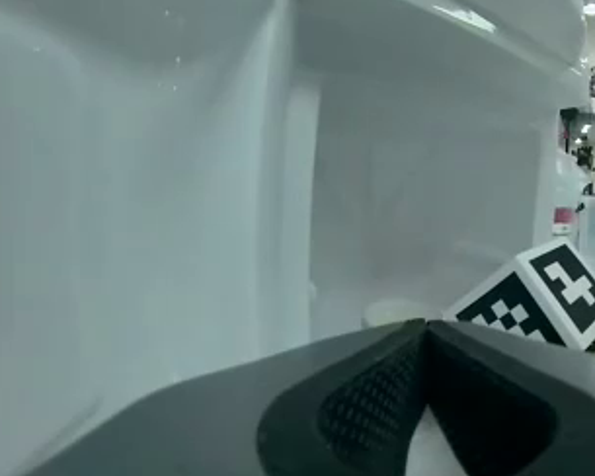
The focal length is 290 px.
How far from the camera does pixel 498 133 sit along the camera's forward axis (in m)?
0.241

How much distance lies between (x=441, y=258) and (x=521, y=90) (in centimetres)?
24.7

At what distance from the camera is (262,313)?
15.1cm

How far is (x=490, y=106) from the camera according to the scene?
0.208m

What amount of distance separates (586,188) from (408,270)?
0.978 metres

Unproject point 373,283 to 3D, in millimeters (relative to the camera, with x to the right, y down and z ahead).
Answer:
(96, 63, 388)

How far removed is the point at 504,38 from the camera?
13.0cm

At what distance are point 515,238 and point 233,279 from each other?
0.288m

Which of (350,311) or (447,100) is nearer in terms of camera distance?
(447,100)

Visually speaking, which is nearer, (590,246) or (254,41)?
(254,41)

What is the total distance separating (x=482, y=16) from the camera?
122 mm

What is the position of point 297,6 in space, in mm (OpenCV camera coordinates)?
(-9, -118, 130)

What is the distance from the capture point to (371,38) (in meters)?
0.150

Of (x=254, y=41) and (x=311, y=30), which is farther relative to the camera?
(x=311, y=30)

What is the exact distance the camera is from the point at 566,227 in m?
0.732

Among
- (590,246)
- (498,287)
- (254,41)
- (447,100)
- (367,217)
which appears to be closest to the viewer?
(254,41)

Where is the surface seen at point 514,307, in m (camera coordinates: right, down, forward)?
(0.111, 0.044, 0.131)

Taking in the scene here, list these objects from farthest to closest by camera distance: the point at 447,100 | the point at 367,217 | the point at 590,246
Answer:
the point at 590,246, the point at 367,217, the point at 447,100

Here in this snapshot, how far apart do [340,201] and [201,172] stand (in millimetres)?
237

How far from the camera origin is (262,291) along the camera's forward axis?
15.0 cm

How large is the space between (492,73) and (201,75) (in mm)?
197

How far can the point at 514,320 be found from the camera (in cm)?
13.1
